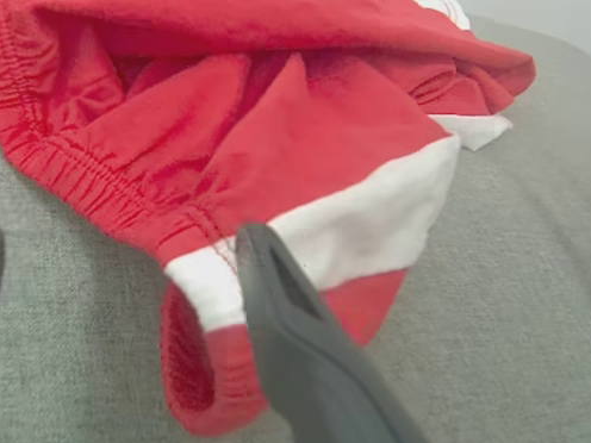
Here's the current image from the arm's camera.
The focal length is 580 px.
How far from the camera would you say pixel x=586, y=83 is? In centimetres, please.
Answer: 56.5 centimetres
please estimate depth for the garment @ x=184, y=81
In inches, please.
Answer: 7.5 inches
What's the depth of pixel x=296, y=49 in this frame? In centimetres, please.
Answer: 22.5 centimetres
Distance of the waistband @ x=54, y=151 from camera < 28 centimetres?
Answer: yes
